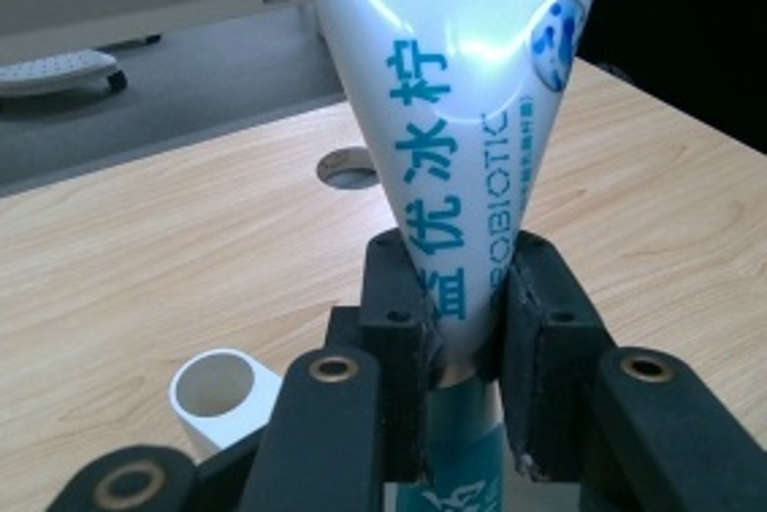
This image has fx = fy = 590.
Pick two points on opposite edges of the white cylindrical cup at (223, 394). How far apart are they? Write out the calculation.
Physical size ≈ 2.3 cm
Edge pixels: (179, 421), (265, 369)
Apparent size = √((265 − 179)² + (421 − 369)²) = 100 px
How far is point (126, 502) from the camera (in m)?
0.06
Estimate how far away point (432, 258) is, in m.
0.09
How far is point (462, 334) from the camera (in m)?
0.09
